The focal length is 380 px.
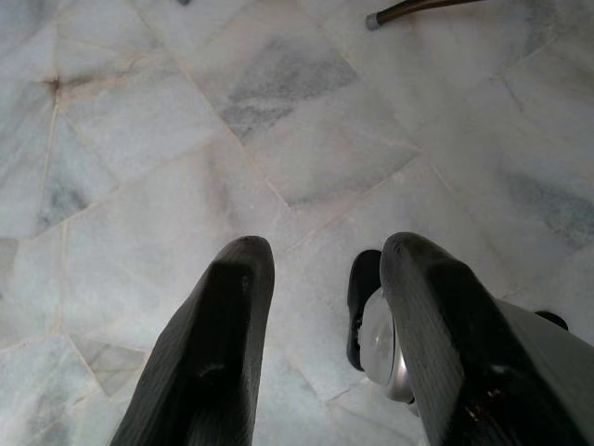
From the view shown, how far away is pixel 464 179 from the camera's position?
0.68 m

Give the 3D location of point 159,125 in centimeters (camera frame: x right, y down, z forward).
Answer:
(-27.5, -18.7, 74.5)

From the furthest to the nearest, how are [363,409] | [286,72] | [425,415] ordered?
[286,72] > [363,409] > [425,415]

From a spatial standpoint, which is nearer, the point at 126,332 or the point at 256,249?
the point at 256,249

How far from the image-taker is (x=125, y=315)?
2.306ft

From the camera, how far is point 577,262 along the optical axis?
643 mm

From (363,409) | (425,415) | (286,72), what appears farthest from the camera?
(286,72)

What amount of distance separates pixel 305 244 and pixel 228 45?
42.8cm

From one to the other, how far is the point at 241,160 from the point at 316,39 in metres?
0.28

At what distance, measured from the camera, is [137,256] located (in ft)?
2.34

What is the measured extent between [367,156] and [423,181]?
0.367 feet

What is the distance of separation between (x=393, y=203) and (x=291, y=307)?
0.26m

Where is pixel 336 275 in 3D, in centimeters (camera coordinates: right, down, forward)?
(6.9, 9.8, 67.1)

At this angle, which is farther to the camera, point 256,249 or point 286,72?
point 286,72

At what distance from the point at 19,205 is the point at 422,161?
796 millimetres

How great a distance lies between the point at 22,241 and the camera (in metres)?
0.74

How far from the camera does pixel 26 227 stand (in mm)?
747

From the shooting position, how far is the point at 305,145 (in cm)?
70.9

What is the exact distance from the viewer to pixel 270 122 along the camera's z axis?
2.368 feet

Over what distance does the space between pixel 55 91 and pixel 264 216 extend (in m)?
0.52

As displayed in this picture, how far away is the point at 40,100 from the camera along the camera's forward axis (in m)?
0.78

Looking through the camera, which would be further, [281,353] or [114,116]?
[114,116]

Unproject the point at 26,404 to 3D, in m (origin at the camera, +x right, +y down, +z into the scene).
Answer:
(-0.507, 0.345, 0.703)
